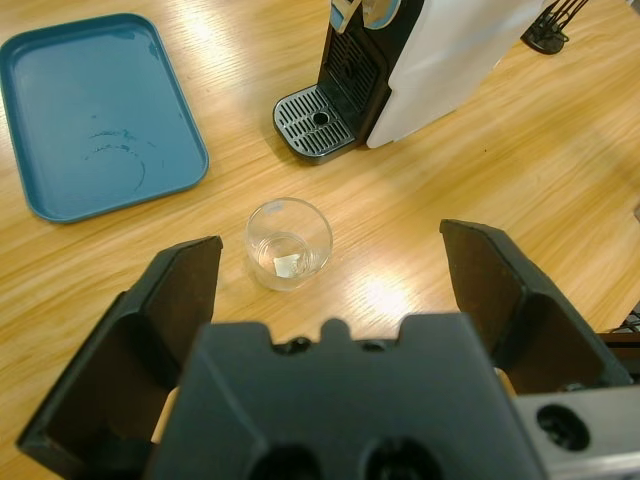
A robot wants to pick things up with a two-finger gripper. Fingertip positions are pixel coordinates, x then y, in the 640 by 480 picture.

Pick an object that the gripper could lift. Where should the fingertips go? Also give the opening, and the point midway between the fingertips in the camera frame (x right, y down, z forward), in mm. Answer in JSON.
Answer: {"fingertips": [[242, 218], [270, 230]], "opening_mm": 28, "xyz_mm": [-65, -32, 277]}

